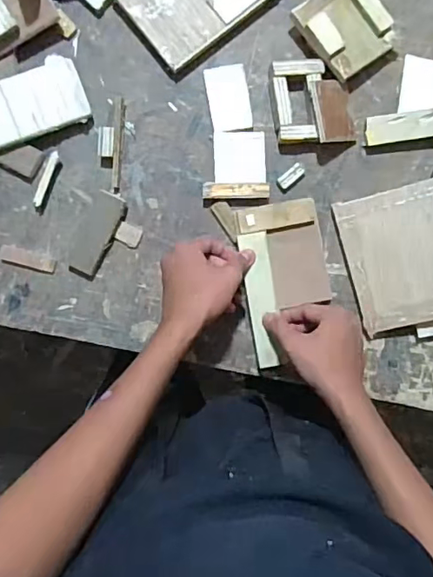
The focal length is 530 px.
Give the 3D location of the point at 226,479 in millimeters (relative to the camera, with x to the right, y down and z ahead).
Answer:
(9, 147, 434)

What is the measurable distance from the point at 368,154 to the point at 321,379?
0.924ft

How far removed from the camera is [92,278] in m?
0.640

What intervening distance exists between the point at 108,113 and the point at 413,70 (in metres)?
0.377

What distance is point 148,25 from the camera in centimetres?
59.4

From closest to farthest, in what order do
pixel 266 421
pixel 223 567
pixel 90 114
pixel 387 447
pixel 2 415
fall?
pixel 223 567, pixel 387 447, pixel 266 421, pixel 90 114, pixel 2 415

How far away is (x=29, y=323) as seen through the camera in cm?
64.6

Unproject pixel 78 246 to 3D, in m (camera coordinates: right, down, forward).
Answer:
(-0.163, -0.052, 0.638)

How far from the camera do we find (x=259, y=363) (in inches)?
24.86

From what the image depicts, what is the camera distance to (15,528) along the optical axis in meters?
0.385

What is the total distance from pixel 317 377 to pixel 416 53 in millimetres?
416

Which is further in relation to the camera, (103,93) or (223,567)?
(103,93)

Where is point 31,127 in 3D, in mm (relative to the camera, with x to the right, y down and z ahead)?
(-209, -184, 596)

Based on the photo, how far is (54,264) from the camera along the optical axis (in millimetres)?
640

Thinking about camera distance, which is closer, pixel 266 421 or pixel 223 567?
pixel 223 567

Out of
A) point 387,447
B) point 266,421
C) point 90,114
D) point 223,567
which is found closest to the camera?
point 223,567

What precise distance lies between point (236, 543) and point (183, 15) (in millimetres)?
541

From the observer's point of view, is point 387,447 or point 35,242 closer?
point 387,447

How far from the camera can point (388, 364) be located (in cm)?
65.8

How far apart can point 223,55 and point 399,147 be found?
0.796 feet

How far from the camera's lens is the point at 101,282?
642 mm

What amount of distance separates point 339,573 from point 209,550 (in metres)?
0.077

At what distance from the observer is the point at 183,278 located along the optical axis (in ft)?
1.781
